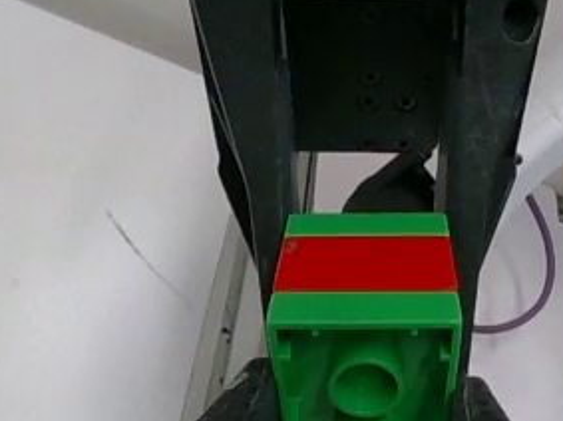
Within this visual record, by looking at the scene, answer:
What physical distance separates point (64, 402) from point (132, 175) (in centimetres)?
20.9

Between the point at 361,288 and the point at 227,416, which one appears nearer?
the point at 227,416

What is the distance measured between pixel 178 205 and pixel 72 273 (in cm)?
11.0

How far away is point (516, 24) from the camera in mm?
161

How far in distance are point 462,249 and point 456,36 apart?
0.046 m

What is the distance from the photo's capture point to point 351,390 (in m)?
0.137

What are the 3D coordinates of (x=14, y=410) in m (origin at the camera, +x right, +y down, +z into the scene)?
(-0.147, 0.112, 0.450)

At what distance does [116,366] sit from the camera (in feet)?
1.619

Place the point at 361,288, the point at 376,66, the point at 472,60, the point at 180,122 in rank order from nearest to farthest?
the point at 361,288 < the point at 472,60 < the point at 376,66 < the point at 180,122

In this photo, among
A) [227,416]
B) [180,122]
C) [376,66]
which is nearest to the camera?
[227,416]

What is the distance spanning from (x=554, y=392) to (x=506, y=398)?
5.6cm

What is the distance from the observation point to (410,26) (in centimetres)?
19.1

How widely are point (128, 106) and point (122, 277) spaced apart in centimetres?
18.7

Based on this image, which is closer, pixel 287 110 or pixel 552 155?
pixel 287 110

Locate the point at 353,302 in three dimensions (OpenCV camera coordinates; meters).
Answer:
(0.012, 0.016, 0.132)

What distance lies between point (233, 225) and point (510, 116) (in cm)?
46.9

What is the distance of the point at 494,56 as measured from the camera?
0.160m

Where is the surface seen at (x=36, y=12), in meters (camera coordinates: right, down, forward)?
(-0.204, -0.165, 0.723)

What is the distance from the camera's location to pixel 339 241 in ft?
0.495

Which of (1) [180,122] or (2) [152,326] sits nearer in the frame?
(2) [152,326]

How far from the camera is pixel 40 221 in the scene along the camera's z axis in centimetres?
55.5

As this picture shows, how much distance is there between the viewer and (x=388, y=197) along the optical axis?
18.99 inches

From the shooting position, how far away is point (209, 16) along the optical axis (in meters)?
0.164
